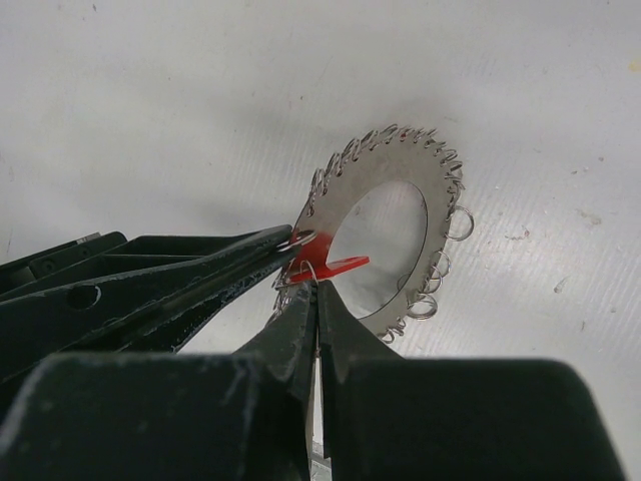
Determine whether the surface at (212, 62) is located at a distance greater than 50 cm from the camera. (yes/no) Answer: No
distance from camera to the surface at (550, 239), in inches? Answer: 10.1
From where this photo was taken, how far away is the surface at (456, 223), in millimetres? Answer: 269
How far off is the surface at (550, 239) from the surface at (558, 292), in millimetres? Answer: 36
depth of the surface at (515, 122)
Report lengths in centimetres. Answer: 25.3
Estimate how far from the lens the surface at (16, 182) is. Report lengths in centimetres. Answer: 35.8
